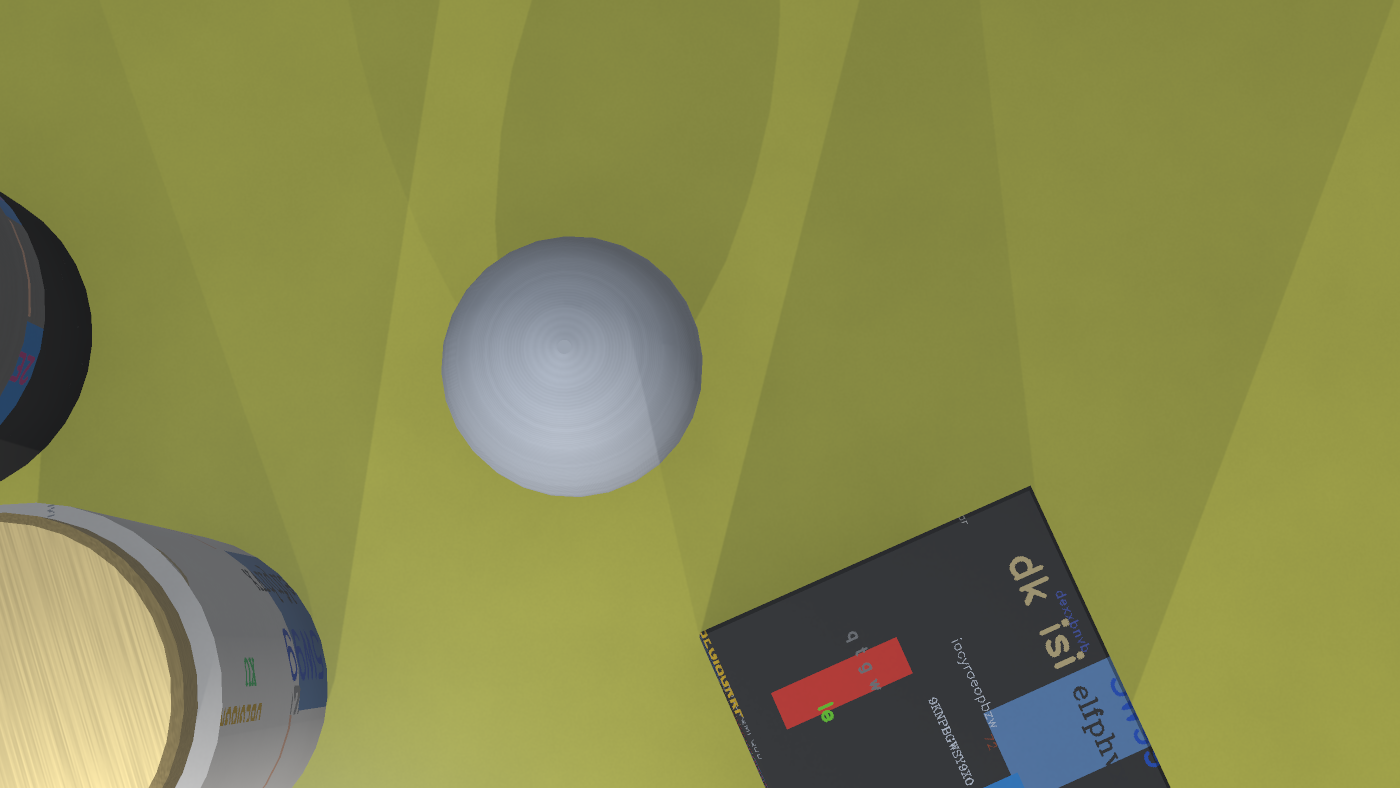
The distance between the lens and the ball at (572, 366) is 47.8 centimeters.
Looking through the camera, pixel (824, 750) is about 37.1 centimeters away.
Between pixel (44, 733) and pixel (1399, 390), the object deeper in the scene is pixel (1399, 390).
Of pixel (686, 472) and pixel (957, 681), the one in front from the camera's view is pixel (957, 681).
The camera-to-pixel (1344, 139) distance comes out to 55.3 centimeters.
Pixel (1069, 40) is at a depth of 55.6 centimeters.
